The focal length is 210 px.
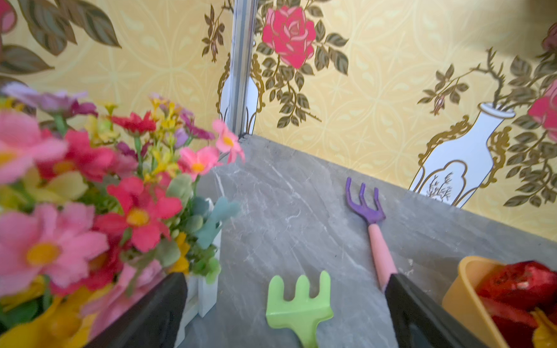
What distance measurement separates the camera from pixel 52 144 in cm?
7.2

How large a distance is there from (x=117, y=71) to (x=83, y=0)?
67 millimetres

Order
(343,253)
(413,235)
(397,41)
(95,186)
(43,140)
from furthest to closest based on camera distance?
(397,41), (413,235), (343,253), (95,186), (43,140)

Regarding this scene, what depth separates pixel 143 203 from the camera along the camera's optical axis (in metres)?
0.095

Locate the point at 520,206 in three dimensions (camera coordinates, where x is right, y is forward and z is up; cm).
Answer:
(54.2, 46.6, -6.8)

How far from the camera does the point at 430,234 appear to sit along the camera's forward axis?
1.246 feet

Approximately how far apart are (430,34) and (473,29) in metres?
0.069

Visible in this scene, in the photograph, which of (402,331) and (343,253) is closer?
(402,331)

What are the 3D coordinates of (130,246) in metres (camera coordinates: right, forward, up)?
(-0.060, 0.089, -0.028)

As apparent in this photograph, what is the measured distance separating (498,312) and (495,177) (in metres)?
0.388

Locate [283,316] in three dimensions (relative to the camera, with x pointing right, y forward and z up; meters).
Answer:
(0.006, 0.222, -0.135)

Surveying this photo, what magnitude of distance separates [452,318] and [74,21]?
0.344 meters

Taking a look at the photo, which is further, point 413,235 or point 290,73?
point 290,73

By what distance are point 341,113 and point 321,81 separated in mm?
84

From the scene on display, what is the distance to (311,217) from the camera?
0.357 m

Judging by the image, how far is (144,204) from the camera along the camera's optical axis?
0.094 metres

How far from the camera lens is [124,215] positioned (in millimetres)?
86

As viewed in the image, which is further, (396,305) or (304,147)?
(304,147)

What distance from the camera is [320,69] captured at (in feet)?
1.552

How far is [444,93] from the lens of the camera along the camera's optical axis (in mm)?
425

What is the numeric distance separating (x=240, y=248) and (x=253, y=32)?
0.437 metres

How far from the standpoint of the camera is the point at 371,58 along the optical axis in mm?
436

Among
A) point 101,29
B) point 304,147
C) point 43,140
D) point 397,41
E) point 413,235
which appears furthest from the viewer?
point 304,147
